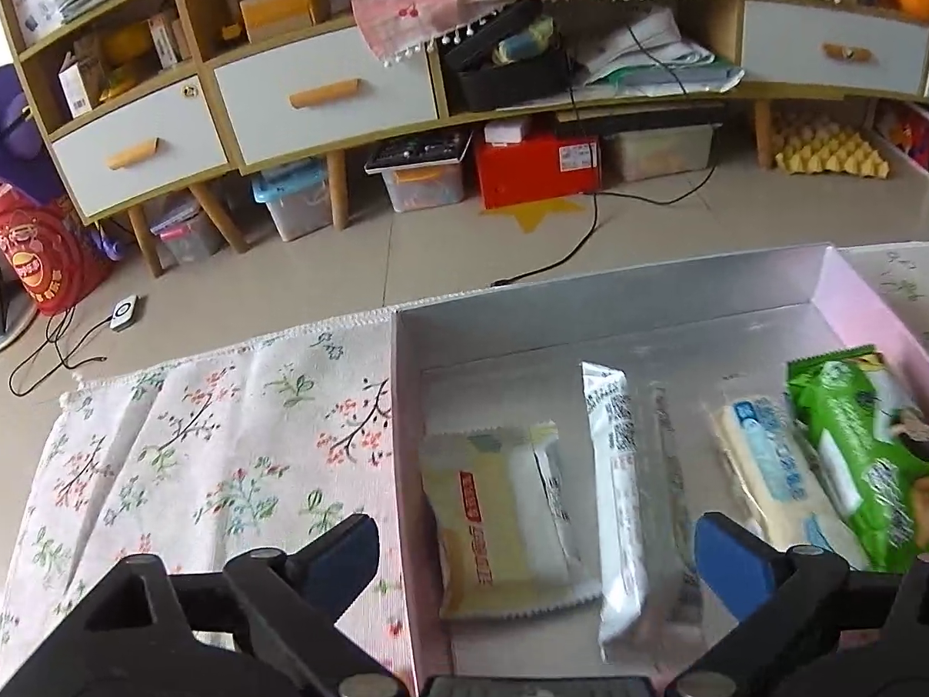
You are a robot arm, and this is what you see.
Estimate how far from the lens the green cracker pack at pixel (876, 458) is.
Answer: 7.8 in or so.
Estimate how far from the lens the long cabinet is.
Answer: 31.3 in or so.
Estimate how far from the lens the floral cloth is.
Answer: 10.9 in or so.
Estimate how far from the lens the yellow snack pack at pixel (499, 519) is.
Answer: 8.8 in or so.
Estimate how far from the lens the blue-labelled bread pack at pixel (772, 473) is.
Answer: 8.7 in or so.
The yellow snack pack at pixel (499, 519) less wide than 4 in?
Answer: yes
